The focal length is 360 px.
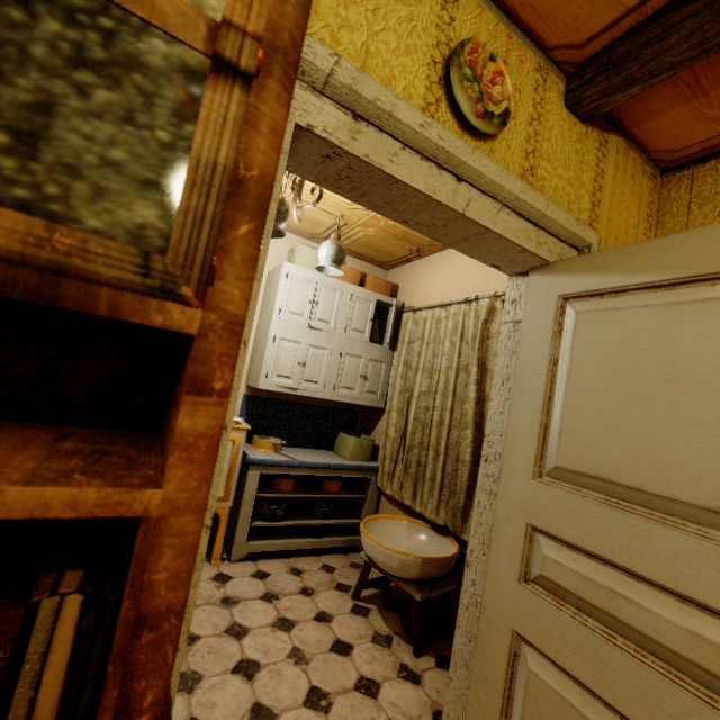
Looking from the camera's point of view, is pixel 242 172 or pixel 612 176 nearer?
pixel 242 172

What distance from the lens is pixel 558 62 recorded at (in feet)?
4.74

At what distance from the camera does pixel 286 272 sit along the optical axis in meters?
3.12

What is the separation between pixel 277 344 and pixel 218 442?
2715 mm

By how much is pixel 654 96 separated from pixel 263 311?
2.92m

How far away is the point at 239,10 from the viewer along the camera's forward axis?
415 mm

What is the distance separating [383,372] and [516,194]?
2.51m

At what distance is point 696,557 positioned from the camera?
90cm

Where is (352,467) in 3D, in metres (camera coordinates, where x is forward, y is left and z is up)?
(3.27, 0.07, -0.98)

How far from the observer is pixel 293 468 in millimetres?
3023

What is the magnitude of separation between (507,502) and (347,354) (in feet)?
7.38

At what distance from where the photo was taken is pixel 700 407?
37.5 inches

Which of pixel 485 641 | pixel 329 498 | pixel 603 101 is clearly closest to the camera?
pixel 485 641

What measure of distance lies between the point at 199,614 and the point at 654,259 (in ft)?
9.28

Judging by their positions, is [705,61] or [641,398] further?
[705,61]

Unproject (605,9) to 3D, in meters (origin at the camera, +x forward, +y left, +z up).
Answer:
(1.24, -0.84, 1.20)

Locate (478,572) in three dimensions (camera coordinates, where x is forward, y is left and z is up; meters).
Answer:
(1.46, -0.48, -0.86)

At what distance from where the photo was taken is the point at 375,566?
2479 mm

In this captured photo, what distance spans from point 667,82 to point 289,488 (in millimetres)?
3363

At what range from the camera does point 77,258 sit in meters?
0.35

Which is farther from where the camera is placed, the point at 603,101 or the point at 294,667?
the point at 294,667

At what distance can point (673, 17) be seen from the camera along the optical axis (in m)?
1.19

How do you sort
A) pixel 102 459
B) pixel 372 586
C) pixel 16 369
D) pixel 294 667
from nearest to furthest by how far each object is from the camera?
pixel 102 459
pixel 16 369
pixel 294 667
pixel 372 586
